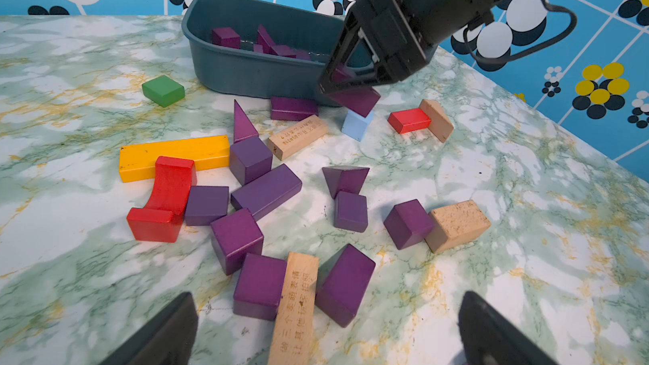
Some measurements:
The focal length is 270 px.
Determine whether the gripper lies to the right or left of the yellow bar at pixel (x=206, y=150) in image coordinates.
right
Quick one: is the gripper right or left of the small purple brick at pixel (x=262, y=274) in the frame?
right
